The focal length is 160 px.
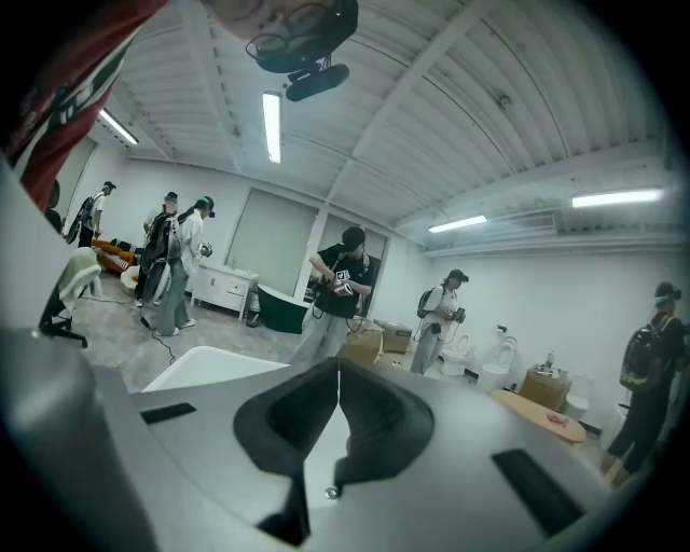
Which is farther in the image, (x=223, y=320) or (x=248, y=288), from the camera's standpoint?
(x=248, y=288)

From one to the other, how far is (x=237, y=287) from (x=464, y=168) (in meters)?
3.791

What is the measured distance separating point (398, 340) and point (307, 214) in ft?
10.607

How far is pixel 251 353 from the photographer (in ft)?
5.485

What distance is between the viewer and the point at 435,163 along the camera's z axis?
169.7 cm

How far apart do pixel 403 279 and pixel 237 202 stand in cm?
423.5

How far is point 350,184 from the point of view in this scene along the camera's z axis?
274.1 cm

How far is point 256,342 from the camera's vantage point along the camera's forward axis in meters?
1.957

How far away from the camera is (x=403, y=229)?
3712mm

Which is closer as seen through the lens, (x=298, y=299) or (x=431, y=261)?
(x=298, y=299)

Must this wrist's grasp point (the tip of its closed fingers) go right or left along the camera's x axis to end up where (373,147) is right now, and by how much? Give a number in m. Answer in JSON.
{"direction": "right", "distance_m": 0.393}

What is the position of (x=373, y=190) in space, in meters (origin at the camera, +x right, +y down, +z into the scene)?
(0.542, -1.614, 2.738)

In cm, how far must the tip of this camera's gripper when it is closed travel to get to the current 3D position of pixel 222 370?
91.2

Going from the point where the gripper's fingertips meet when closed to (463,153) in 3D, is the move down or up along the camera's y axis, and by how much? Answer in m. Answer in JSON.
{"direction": "up", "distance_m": 1.515}

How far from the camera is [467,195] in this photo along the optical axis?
6.293ft

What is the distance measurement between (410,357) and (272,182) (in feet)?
14.547

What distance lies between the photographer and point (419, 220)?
2945 millimetres

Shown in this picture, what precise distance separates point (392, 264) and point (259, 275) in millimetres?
3058

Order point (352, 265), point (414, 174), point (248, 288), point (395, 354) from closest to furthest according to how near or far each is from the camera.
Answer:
point (352, 265) < point (414, 174) < point (248, 288) < point (395, 354)

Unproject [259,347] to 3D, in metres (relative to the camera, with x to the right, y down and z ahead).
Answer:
(-1.078, 0.883, 1.852)

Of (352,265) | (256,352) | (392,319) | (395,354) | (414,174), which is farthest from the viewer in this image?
(392,319)

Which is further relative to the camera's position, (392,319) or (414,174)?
(392,319)

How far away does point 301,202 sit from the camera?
3253 mm

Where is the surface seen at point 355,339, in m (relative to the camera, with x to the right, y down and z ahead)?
(0.130, 0.693, 1.792)

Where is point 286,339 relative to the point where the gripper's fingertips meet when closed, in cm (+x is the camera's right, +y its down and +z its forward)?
(-89.6, 89.7, 228.2)

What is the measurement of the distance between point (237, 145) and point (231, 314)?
2.911m

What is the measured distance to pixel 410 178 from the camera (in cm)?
215.0
